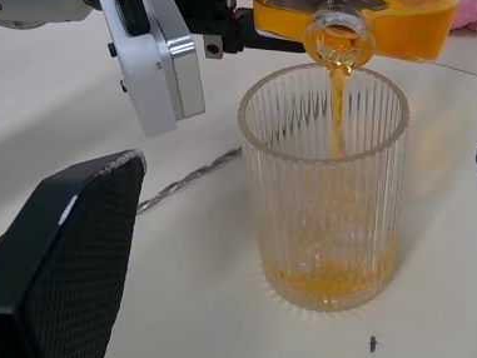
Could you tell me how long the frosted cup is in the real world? Approximately 10.8 centimetres.
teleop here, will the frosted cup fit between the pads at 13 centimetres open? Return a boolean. True
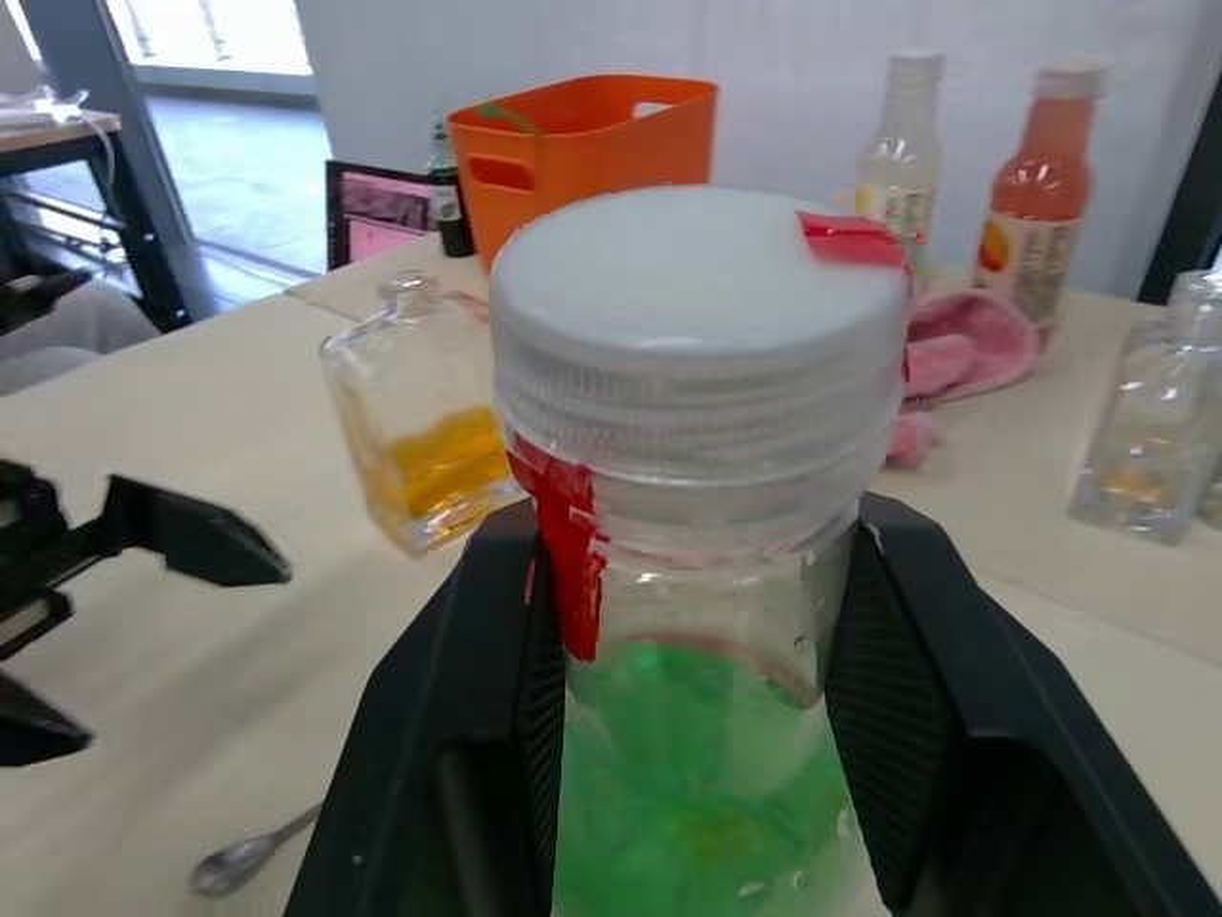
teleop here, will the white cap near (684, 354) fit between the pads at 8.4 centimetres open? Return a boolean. True
